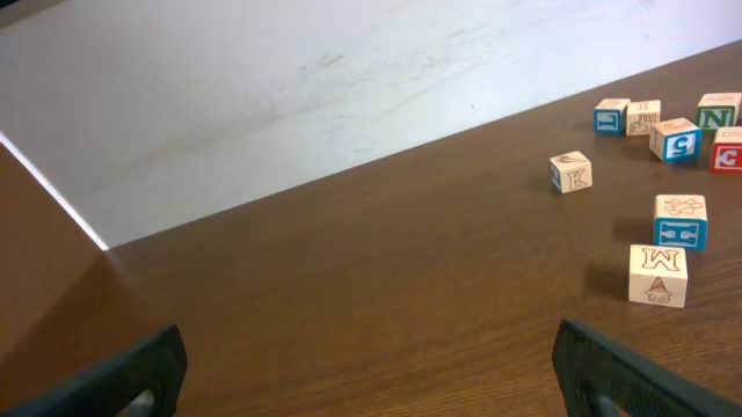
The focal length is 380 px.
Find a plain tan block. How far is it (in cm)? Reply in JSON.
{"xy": [642, 110], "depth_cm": 41.9}
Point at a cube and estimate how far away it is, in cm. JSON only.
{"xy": [657, 266], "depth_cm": 24.8}
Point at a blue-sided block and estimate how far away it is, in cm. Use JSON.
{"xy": [678, 232], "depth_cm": 28.2}
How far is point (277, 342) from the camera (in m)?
0.350
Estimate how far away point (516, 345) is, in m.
0.269
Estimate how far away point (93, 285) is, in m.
0.589
